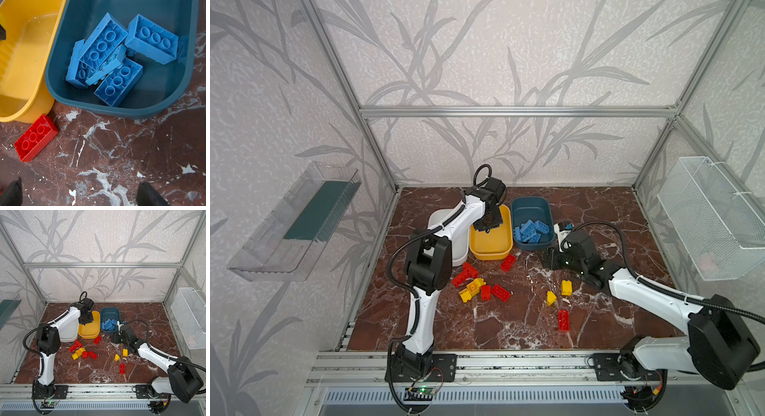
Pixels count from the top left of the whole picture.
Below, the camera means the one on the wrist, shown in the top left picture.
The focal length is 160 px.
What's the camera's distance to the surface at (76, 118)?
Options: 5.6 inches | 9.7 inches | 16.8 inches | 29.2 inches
9.7 inches
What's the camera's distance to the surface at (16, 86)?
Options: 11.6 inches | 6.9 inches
11.6 inches
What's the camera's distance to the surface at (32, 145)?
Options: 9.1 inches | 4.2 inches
9.1 inches
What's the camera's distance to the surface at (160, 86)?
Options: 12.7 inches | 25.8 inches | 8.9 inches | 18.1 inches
8.9 inches
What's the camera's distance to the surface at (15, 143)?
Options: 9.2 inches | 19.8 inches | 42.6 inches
9.2 inches
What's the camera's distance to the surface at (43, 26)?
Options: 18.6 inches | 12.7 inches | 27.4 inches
12.7 inches
